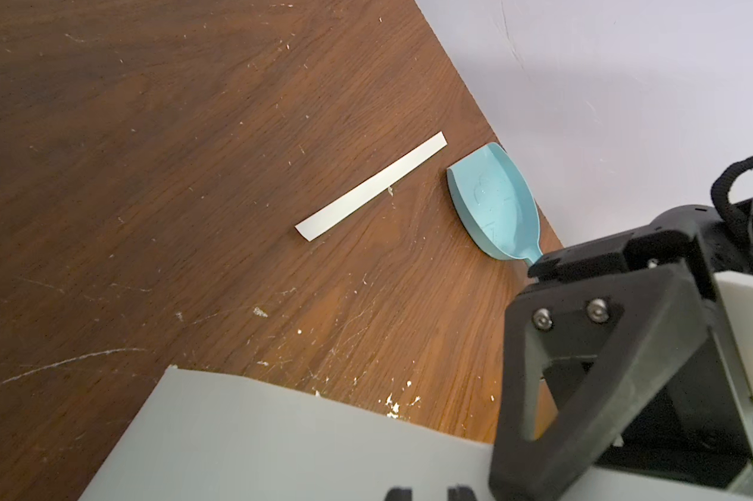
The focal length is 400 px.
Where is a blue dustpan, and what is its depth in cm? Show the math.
Location: (491, 195)
Opposite edges: (470, 154), (522, 259)
Size in pixels = sqrt((522 - 470)**2 + (259 - 154)**2) = 117 px
True size ~ 13.5 cm
Depth = focal length * true size / size in pixels = 400 * 13.5 / 117 = 46.2 cm
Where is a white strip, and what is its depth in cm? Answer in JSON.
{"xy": [372, 187], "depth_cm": 35.7}
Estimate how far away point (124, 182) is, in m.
0.23
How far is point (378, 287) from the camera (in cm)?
33.8
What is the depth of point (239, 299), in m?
0.26
